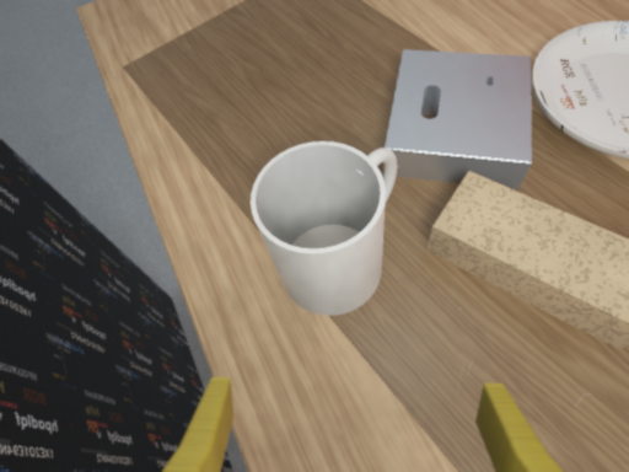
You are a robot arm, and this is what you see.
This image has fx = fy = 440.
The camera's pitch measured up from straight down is 30°.
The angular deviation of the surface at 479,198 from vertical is 90°.
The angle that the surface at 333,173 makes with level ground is 90°.
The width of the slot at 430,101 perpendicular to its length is 15 mm.
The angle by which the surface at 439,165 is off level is 90°.
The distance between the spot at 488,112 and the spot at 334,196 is 161 mm.
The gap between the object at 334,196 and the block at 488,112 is 36 mm.
